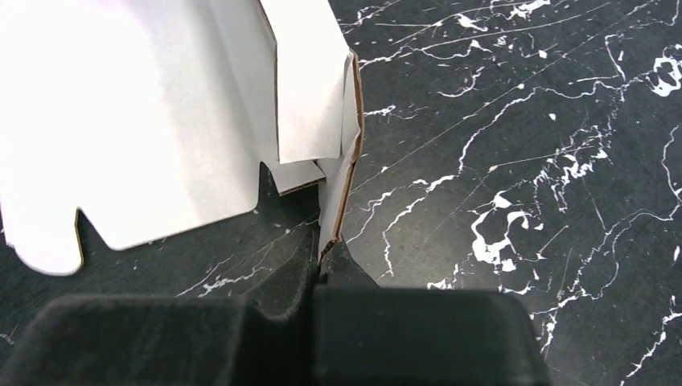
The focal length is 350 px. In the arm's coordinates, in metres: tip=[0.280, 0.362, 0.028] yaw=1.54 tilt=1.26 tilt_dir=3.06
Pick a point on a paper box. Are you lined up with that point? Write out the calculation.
Paper box: pixel (162, 121)
Spot straight below the gripper: (320, 245)
Gap right in the picture: about -0.078 m
Gap up in the picture: about 0.055 m
Picture right, in the arm's axes = (cos(yaw), sin(yaw)) = (cos(1.54), sin(1.54)) = (0.031, 1.000)
Picture up, in the arm's axes = (-sin(yaw), cos(yaw)) = (-1.000, 0.031)
Move = gap right * picture right + gap up * picture up = -0.078 * (0.031, 1.000) + 0.055 * (-1.000, 0.031) = (-0.057, -0.076) m
Target = tip + move = (0.280, 0.362) + (-0.057, -0.076) = (0.223, 0.286) m
Distance to move = sqrt((-0.057)^2 + (-0.076)^2) = 0.095 m
Lined up (within 0.02 m)? 0.095 >= 0.02, so no
